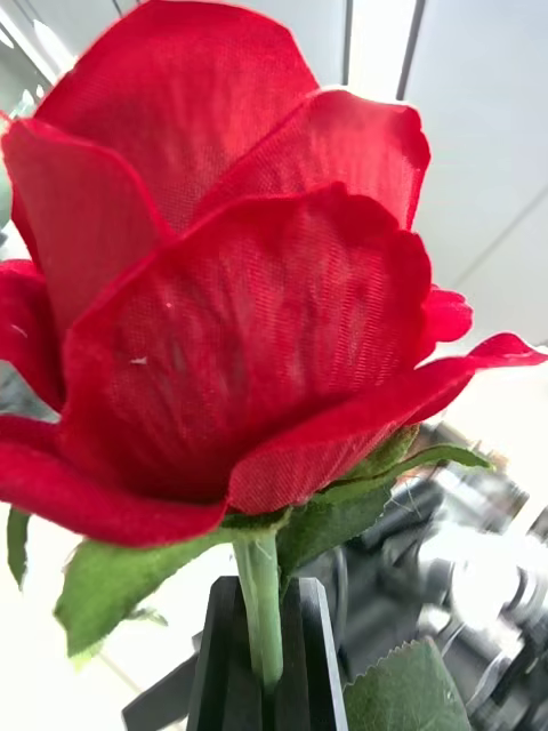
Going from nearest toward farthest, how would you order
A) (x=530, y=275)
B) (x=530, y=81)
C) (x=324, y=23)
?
(x=530, y=81) → (x=324, y=23) → (x=530, y=275)

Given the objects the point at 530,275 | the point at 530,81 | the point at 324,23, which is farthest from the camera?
the point at 530,275

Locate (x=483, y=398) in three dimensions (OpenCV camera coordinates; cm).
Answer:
(235.9, 35.9, 496.2)

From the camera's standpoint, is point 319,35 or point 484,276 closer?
point 319,35

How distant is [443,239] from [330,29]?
1.737 m

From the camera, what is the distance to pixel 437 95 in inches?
90.24

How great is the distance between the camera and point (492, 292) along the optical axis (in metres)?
3.779

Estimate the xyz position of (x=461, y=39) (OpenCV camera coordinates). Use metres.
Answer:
(0.832, -1.431, 1.937)

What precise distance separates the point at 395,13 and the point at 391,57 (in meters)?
0.217

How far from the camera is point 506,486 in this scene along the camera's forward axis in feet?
16.813

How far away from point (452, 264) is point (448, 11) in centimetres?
216.5

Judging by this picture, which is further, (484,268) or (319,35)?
(484,268)

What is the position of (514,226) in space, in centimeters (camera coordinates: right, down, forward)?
(154.4, -88.6, 282.4)

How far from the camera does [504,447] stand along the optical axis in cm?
505.0

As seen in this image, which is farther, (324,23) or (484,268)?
(484,268)

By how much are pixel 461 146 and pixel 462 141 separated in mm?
53

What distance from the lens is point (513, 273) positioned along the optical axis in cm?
333.0

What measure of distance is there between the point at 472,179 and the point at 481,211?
0.304 m

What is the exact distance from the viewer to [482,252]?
3.334 meters

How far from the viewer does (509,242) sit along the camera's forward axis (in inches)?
119.11

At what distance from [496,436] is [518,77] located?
158.21 inches

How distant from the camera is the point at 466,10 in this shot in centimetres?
181.0

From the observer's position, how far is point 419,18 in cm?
195.6
